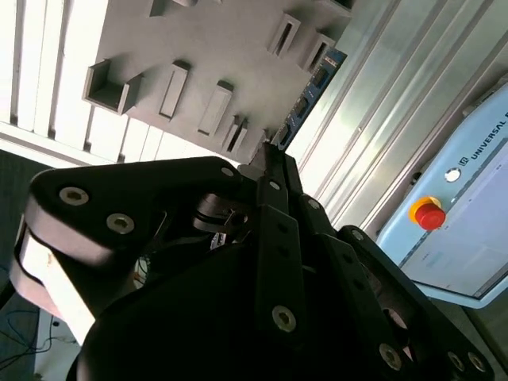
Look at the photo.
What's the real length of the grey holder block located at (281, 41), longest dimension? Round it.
around 4 cm

